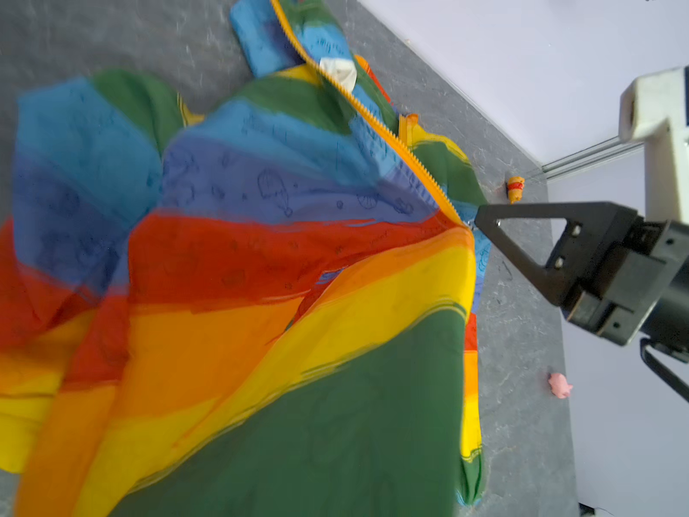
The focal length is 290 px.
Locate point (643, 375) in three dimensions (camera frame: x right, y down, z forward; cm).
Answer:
(58.0, 21.1, 53.1)

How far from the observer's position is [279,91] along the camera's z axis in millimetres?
260

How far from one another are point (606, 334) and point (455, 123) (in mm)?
457

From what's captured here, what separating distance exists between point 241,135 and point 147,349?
0.496ft

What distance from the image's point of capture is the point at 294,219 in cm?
23.9

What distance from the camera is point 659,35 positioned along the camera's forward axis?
1.424 ft

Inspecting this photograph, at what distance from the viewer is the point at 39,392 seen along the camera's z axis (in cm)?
16.3

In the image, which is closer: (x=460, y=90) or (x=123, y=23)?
(x=123, y=23)

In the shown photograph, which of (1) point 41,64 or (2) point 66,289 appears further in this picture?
(1) point 41,64

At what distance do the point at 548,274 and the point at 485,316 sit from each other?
1.109 feet

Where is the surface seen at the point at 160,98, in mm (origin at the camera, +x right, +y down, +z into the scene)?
(-130, -107, 213)

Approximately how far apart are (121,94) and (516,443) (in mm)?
622

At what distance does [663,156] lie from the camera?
14.5cm

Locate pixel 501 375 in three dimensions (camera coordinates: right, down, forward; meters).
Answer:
(0.258, 0.179, 0.463)

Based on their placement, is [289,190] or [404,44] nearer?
[289,190]

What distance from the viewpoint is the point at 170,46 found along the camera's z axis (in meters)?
0.262

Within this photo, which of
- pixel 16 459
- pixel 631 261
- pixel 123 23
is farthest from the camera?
pixel 123 23

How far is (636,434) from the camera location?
1.714 feet

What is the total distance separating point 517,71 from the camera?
1.703 feet

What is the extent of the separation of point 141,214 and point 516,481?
1.916 feet

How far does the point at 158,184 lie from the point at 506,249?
0.227 meters

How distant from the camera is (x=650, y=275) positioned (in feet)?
0.426

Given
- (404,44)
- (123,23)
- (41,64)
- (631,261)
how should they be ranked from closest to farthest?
1. (631,261)
2. (41,64)
3. (123,23)
4. (404,44)
